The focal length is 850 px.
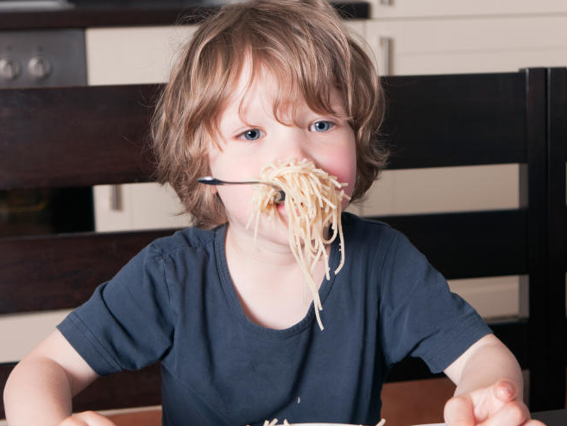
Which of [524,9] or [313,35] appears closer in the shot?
[313,35]

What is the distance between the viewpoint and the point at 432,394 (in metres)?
2.36

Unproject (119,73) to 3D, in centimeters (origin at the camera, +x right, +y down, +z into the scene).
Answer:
(-39, -33, 203)

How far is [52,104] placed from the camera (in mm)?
1038

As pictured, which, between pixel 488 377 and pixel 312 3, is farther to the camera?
pixel 312 3

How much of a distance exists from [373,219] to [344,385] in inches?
9.1

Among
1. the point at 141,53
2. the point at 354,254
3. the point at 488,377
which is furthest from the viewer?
the point at 141,53

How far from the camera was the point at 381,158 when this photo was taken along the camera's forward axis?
1.09 metres

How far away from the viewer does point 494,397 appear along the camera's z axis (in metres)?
0.70

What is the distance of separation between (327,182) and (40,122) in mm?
393

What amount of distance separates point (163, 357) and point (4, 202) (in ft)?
4.22

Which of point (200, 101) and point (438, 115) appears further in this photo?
point (438, 115)

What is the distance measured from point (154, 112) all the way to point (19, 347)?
127 cm

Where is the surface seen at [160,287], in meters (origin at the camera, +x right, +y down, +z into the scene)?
(-0.14, 0.09, 0.97)

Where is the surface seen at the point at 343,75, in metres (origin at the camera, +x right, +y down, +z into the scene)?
(0.07, -0.15, 0.96)

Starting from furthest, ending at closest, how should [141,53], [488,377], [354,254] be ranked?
[141,53]
[354,254]
[488,377]

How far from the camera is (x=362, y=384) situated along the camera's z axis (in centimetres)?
100

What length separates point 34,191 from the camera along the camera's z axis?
6.99ft

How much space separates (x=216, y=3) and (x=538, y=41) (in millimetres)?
844

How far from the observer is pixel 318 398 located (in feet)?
3.25

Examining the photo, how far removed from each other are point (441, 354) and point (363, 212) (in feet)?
3.57

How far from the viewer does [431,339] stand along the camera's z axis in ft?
3.15

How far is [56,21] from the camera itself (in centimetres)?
195
